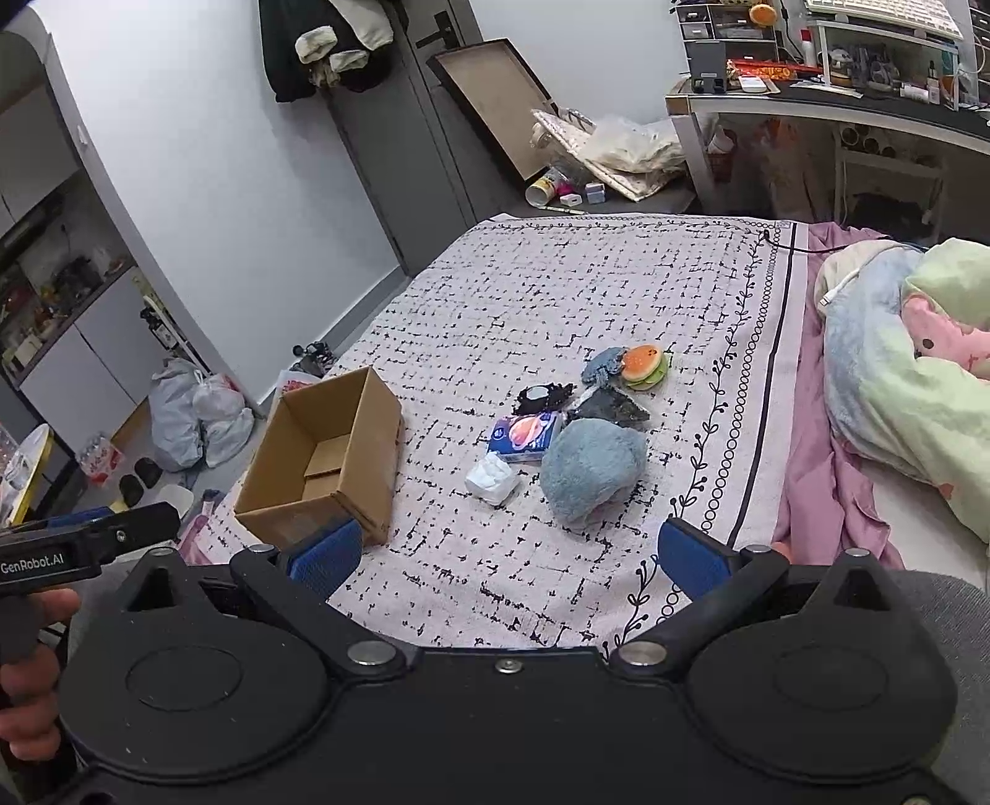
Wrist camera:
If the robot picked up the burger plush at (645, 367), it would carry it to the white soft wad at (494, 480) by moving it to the left in the frame.
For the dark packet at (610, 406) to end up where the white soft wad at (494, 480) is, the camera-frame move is 11.9cm to the left, 7.2cm down and 2.7cm back.
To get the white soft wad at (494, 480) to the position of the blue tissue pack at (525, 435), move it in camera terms 3.1cm to the right, 4.2cm up and 2.8cm forward.
